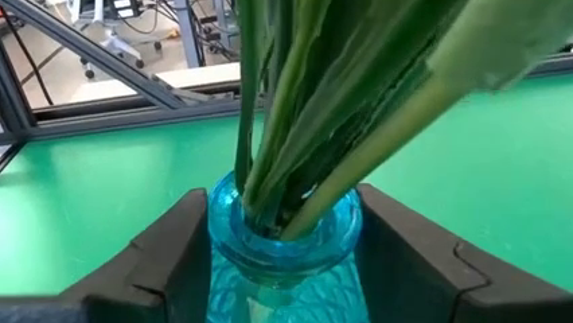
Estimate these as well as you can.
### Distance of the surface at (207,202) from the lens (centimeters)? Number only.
9.4

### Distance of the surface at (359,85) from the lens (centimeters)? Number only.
6.5

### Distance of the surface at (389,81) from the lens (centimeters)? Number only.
6.5

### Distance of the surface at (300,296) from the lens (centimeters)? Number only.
9.4

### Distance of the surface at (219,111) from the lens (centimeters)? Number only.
54.7

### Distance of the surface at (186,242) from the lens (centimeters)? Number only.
7.3

